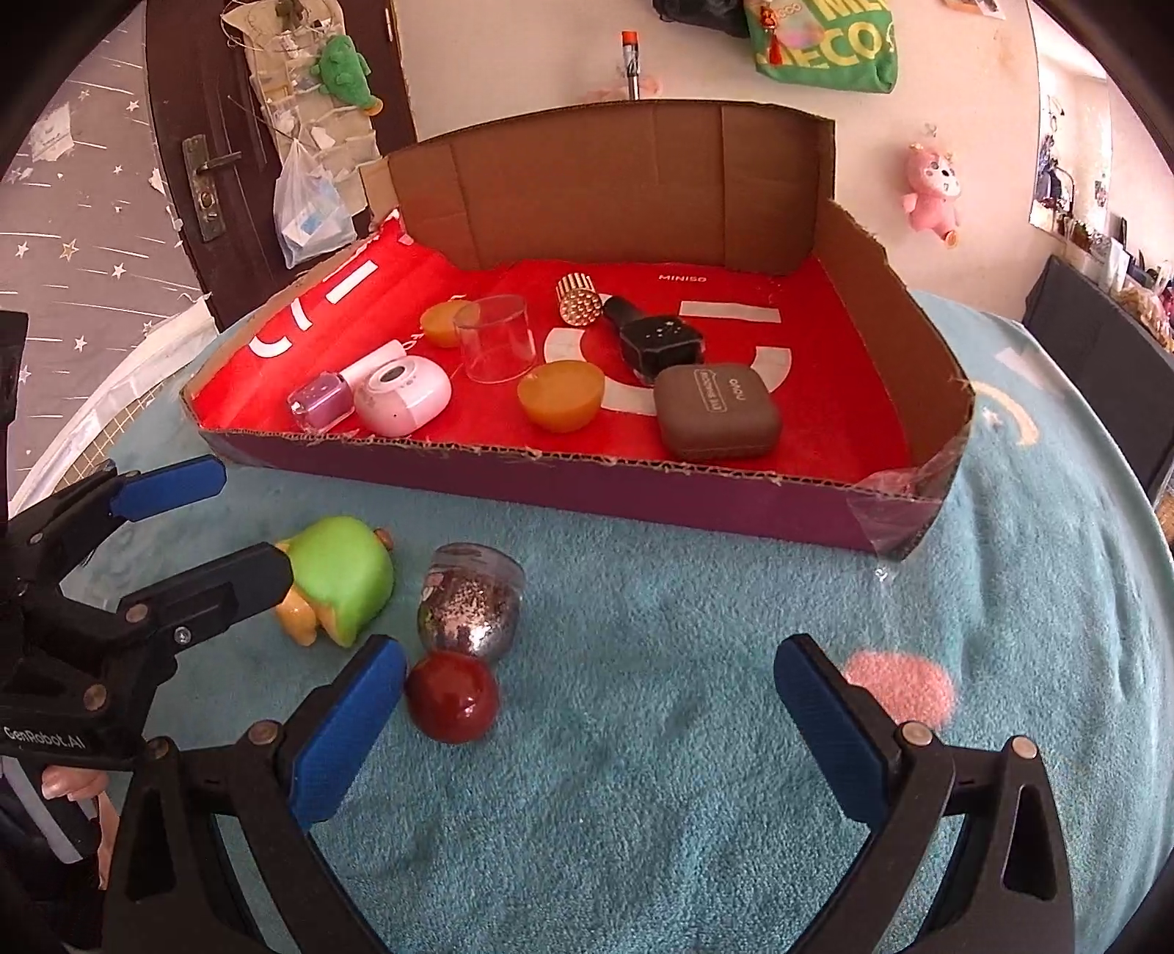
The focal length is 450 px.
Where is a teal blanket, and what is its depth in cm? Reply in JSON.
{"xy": [646, 800], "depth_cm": 9.9}
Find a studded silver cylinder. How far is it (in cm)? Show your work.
Location: (470, 597)
Edges: (421, 591), (519, 611)
Span in pixels = √((519 − 421)² + (611 − 591)²) = 100 px
True span ≈ 2.9 cm
Distance = focal length × true span / span in pixels = 450 × 2.9 / 100 = 13.1 cm
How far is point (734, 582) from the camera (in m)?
0.140
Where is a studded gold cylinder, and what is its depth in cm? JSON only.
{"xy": [580, 306], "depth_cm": 24.6}
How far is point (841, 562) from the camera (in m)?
0.138
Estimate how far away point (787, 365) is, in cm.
21.2
